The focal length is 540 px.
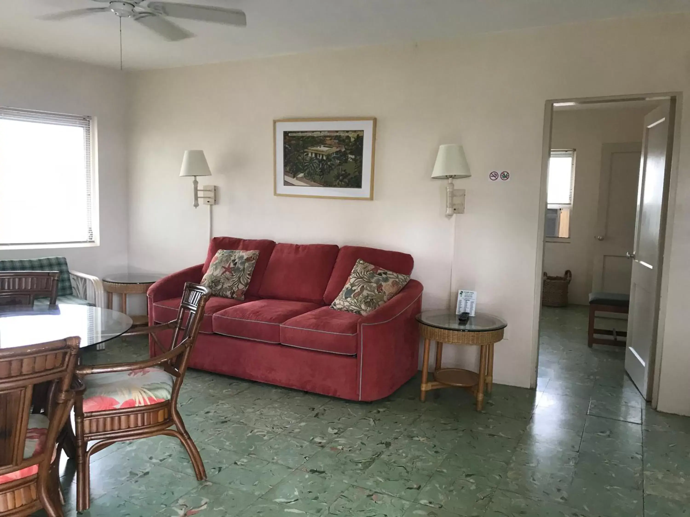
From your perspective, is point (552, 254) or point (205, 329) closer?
point (205, 329)

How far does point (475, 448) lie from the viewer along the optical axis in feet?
9.37

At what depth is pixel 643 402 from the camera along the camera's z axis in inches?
141

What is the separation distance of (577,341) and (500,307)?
5.52ft

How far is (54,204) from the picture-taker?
4.95 metres

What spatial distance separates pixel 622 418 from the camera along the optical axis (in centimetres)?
329

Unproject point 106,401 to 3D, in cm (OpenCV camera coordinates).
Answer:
(-98, 59, 222)

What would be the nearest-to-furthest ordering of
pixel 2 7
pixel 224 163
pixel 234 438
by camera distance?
pixel 234 438 < pixel 2 7 < pixel 224 163

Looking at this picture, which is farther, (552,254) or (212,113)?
(552,254)

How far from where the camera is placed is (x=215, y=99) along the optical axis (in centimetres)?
483

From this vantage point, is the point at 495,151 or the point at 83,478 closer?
the point at 83,478

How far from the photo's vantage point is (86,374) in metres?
2.00

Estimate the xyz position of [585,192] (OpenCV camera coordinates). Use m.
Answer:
(2.98, -0.82, 6.69)

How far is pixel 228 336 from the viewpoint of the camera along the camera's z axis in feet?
12.5

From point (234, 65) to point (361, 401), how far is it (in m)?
3.09

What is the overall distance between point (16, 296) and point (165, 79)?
273 centimetres

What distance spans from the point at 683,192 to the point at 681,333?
0.87 m

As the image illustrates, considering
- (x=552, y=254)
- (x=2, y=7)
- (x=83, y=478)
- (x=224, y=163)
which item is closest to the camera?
(x=83, y=478)

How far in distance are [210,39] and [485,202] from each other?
7.84ft

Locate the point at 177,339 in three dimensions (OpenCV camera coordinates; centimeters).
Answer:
(-99, 48, 319)

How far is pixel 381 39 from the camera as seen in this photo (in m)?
3.97

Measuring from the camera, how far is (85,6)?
3.39 metres

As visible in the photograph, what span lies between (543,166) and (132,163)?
382cm
